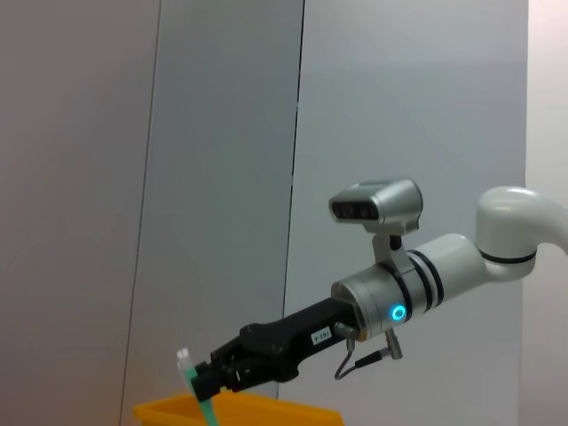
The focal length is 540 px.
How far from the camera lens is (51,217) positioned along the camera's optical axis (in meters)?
0.539

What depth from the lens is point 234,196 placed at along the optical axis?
0.838 metres

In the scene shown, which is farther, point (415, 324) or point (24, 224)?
point (415, 324)

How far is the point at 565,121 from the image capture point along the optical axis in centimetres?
197.3

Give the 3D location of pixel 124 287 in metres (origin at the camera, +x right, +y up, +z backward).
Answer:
(-0.178, -0.083, -0.629)

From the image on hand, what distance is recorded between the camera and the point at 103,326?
60.2cm

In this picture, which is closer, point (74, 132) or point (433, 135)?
point (74, 132)

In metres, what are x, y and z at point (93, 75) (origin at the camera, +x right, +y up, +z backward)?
(-0.198, 0.150, -0.585)

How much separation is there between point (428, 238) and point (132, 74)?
1.773ft

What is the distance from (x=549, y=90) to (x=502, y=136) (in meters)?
1.328

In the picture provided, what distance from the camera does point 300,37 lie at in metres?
1.037

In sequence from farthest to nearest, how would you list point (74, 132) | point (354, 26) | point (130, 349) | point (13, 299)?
point (354, 26) > point (130, 349) > point (74, 132) > point (13, 299)

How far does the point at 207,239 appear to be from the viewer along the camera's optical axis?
2.538 feet

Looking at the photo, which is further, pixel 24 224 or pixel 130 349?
pixel 130 349

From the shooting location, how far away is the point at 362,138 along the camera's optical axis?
3.198 feet

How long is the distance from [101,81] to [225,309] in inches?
15.11

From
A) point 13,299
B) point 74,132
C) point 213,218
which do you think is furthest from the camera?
point 213,218

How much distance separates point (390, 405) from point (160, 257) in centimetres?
47.5

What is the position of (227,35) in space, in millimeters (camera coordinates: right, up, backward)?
(-76, 270, -815)

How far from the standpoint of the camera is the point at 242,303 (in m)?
0.865

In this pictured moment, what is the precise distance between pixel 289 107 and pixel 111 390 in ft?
1.949

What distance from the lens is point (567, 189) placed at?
6.325 feet

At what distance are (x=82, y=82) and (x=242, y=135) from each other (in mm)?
323
